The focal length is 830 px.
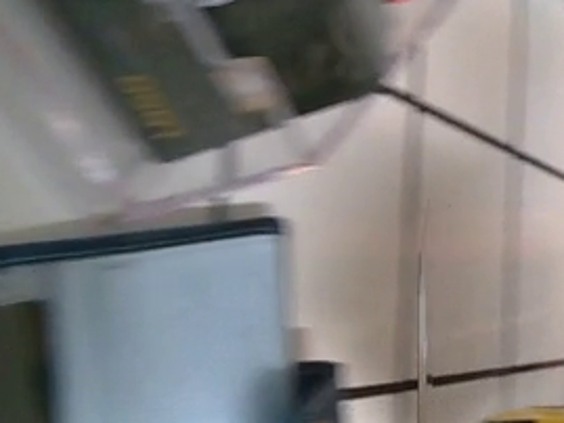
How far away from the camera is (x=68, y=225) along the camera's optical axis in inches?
6.82

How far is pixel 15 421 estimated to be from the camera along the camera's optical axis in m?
0.151

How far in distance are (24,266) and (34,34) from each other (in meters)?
0.045

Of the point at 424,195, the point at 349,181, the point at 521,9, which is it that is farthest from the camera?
the point at 521,9

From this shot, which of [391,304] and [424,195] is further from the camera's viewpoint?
[424,195]

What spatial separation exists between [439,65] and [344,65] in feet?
0.517

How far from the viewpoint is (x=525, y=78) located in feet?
1.262

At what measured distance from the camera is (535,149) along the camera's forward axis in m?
0.395

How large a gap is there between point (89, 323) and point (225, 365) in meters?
0.041

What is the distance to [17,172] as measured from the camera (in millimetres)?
165

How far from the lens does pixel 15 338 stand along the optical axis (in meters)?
0.151

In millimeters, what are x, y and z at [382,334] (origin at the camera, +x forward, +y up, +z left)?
(274, -41, -34)

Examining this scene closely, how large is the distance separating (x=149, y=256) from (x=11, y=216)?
0.029 meters

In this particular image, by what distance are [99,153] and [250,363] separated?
6.2 cm

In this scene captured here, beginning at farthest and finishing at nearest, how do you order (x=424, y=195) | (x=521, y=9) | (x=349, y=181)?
(x=521, y=9), (x=424, y=195), (x=349, y=181)

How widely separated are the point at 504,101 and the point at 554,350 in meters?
0.140

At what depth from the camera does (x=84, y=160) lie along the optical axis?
177mm

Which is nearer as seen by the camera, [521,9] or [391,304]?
[391,304]

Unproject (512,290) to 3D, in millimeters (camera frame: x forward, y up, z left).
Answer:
(370, -36, -106)

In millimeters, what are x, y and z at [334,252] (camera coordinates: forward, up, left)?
(251, -12, -16)

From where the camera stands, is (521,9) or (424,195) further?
(521,9)

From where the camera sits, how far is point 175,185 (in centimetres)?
19.7

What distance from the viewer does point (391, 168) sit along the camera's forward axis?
27.9 cm
